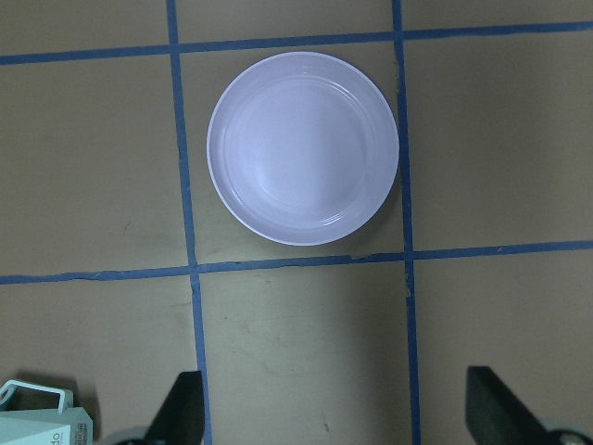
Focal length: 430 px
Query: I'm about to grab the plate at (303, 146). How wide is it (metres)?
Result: 0.201
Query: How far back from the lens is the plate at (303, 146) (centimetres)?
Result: 46.9
